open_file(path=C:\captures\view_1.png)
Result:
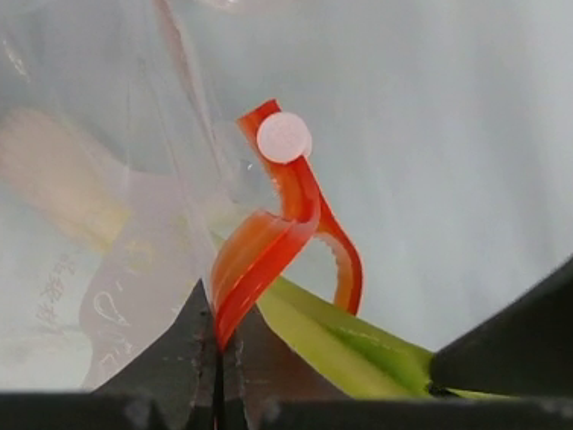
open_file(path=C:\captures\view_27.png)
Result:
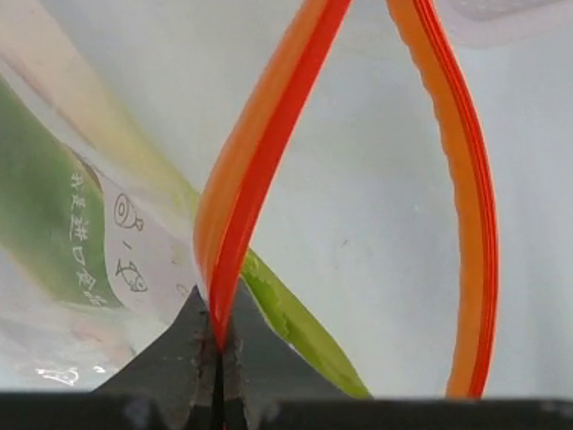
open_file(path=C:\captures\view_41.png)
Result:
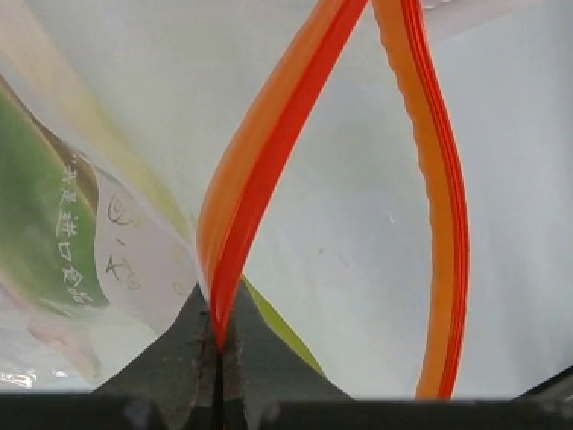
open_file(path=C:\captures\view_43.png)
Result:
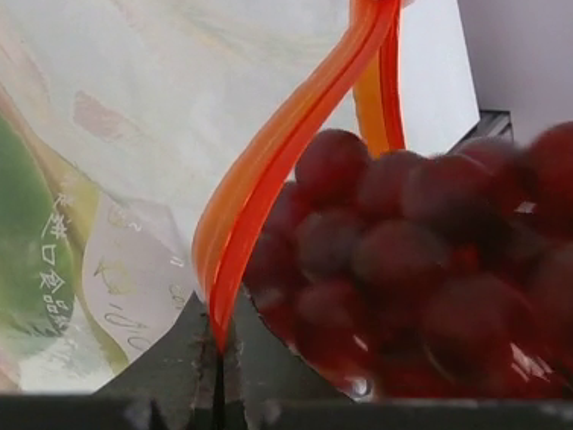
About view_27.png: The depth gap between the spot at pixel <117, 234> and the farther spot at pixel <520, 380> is 15.3 centimetres.
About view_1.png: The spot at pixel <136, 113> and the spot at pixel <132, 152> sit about 2.4 centimetres from each other.
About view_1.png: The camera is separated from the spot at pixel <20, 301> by 33.7 centimetres.
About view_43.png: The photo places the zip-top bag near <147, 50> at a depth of 40.6 centimetres.
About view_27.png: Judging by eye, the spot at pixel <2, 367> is 33.8 centimetres from the camera.
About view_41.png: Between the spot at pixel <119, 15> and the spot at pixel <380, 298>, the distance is 25.8 centimetres.
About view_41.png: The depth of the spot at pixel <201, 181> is 35.7 centimetres.
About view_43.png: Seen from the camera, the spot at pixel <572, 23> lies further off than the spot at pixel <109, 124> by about 26.2 centimetres.
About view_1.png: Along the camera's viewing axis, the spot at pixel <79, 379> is 36.2 centimetres out.
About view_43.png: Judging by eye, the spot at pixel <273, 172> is 12.6 centimetres from the camera.
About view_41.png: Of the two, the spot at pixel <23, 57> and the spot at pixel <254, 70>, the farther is the spot at pixel <254, 70>.
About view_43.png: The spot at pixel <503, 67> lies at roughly 72.1 centimetres from the camera.
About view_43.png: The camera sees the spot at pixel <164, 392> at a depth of 8.0 centimetres.
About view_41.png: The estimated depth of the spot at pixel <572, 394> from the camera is 54.8 centimetres.
